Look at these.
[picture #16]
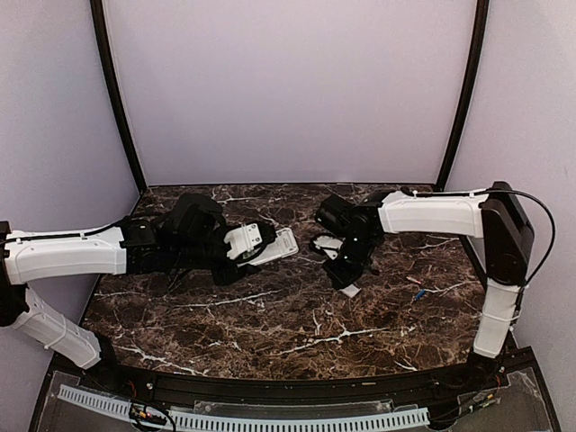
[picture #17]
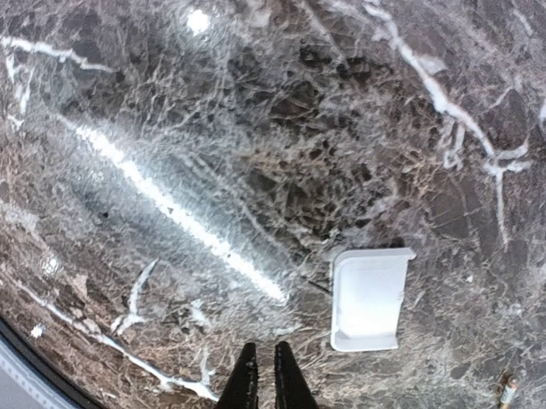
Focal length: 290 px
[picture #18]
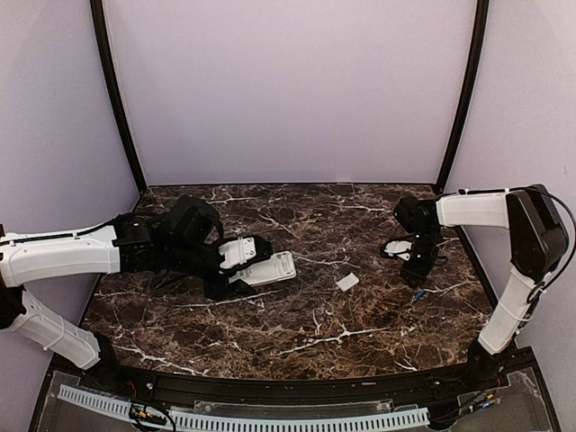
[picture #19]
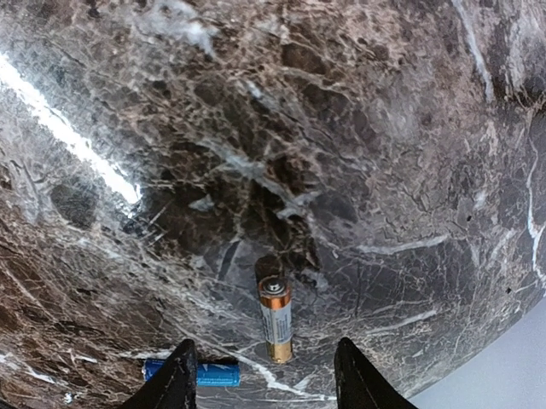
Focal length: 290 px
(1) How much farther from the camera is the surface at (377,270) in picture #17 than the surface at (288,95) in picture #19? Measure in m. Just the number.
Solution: 0.059
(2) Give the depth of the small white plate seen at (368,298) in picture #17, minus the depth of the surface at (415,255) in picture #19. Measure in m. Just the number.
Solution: 0.031
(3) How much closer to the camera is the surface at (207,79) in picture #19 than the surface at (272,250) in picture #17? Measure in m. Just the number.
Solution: 0.070
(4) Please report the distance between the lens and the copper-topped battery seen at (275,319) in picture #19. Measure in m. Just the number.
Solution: 0.092
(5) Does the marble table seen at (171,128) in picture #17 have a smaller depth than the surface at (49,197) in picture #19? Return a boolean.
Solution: False
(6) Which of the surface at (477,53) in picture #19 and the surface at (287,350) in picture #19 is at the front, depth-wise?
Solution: surface at (477,53) in picture #19
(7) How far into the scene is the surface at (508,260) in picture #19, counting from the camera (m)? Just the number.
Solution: 0.121
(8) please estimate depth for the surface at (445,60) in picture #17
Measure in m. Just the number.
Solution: 0.100
